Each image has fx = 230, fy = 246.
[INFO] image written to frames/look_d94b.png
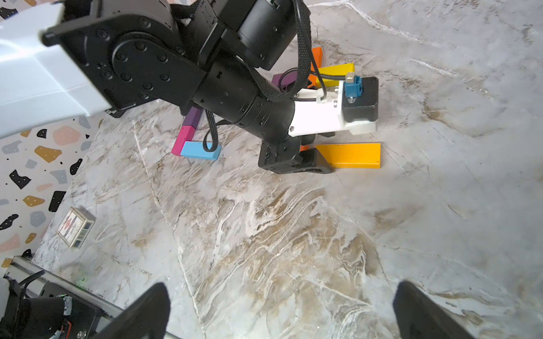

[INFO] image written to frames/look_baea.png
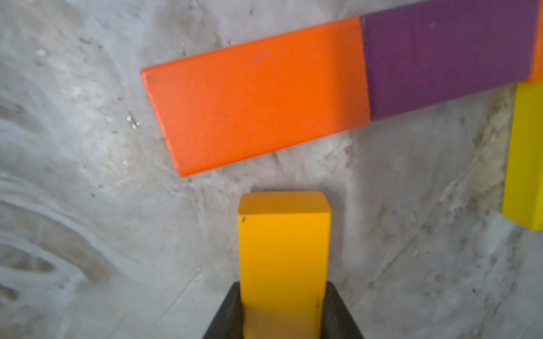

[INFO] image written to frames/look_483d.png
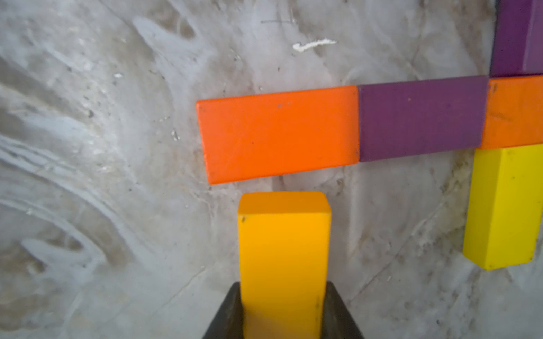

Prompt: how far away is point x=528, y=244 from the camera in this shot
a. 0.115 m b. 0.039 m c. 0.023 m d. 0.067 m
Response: a. 0.115 m

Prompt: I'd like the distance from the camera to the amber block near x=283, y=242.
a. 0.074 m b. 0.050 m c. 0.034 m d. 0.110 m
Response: a. 0.074 m

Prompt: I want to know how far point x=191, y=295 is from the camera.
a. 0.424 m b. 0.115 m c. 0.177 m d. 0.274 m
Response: b. 0.115 m

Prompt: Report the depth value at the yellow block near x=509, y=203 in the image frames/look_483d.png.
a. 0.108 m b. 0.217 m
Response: a. 0.108 m

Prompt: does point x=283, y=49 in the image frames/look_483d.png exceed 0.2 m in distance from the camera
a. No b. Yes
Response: a. No

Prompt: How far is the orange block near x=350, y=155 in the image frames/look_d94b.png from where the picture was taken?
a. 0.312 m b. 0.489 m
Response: a. 0.312 m

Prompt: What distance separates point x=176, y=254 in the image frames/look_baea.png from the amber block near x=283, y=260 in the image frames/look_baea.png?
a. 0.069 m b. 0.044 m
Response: b. 0.044 m

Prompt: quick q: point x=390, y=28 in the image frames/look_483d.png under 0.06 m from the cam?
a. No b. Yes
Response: a. No

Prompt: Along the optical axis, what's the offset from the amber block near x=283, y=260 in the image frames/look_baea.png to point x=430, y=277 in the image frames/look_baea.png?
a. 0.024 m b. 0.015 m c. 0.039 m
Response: c. 0.039 m

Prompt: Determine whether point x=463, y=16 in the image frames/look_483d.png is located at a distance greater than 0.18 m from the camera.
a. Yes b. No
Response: b. No

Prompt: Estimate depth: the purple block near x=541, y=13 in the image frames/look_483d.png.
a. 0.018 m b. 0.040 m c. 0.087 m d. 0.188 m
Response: c. 0.087 m

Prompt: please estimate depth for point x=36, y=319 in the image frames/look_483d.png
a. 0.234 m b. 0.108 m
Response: b. 0.108 m

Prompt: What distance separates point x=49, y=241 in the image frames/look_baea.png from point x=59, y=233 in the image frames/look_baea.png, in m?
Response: 0.005 m

